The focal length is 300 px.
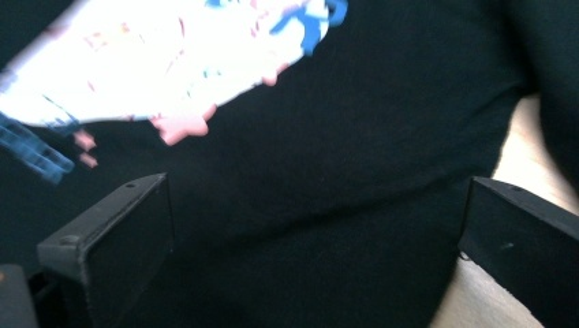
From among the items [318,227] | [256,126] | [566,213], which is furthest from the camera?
[256,126]

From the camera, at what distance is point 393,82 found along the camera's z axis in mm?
127

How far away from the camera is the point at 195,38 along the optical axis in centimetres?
15.4

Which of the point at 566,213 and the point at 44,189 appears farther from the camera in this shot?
the point at 44,189

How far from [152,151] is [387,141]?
0.299 ft

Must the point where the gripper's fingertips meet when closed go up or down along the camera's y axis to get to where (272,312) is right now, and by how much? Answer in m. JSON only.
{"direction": "down", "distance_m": 0.035}

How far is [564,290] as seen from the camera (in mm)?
60

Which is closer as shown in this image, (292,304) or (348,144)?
(292,304)

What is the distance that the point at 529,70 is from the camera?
0.436 ft

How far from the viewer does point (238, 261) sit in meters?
0.088

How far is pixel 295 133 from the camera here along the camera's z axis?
12.3cm

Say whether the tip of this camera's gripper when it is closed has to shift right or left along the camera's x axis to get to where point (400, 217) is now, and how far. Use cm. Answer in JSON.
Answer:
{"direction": "right", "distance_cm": 2.5}

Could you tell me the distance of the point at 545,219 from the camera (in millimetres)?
64

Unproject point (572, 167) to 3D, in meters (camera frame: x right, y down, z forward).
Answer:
(0.110, 0.001, 0.115)

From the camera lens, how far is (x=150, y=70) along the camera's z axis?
5.64 inches

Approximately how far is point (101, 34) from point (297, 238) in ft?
0.502

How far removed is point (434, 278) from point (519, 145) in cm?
7.0

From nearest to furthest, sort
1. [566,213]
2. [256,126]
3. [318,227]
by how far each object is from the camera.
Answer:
1. [566,213]
2. [318,227]
3. [256,126]

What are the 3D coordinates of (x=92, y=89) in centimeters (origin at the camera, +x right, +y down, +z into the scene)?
(-9.2, -3.5, 13.7)

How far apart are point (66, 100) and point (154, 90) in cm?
4.0

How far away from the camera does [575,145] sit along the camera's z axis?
0.380 feet

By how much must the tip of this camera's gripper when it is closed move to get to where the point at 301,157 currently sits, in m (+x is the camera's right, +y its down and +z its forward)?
(-0.004, -0.009, 0.005)

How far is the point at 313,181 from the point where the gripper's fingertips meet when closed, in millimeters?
14

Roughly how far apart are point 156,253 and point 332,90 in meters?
0.096

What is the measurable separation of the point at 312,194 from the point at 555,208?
60 mm

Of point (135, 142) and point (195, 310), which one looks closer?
point (195, 310)

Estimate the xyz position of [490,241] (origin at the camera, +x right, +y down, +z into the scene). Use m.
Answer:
(0.053, 0.020, 0.077)
